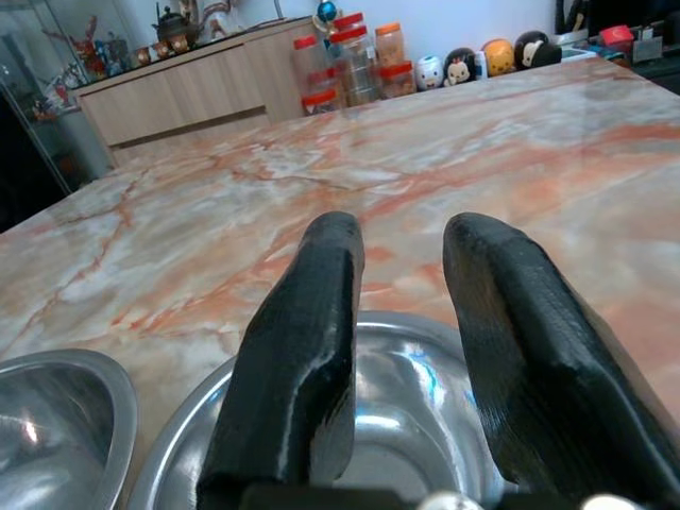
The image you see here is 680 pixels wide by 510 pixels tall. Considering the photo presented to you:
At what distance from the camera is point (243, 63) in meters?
1.064

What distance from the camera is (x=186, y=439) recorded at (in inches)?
5.89

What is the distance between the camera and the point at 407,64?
4.331 feet

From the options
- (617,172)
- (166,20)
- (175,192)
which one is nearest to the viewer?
(617,172)

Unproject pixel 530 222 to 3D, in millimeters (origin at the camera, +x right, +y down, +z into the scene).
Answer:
(129, -16, 289)

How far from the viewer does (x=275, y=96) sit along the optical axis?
115.6 cm

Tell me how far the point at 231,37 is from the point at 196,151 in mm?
433

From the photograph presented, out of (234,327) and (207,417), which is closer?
(207,417)

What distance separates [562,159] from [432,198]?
115mm

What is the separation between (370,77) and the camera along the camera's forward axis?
52.53 inches

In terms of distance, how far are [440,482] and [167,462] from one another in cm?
9.1

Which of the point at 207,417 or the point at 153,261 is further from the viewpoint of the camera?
the point at 153,261

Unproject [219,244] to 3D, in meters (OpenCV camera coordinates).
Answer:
(-0.109, -0.001, 0.391)

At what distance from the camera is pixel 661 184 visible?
28.9 centimetres

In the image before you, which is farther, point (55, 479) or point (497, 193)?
point (497, 193)

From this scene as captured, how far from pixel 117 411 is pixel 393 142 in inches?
17.05

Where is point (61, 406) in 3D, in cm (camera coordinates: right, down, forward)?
(-13.4, 7.8, 20.6)

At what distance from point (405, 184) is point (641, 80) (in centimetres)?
32.8

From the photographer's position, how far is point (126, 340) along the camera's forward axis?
11.45 inches

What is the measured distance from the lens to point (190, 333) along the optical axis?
0.278 meters

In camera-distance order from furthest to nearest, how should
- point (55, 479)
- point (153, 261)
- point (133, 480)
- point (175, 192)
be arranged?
point (175, 192) > point (153, 261) > point (55, 479) > point (133, 480)

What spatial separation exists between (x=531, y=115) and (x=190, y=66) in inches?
36.11

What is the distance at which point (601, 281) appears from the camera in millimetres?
222
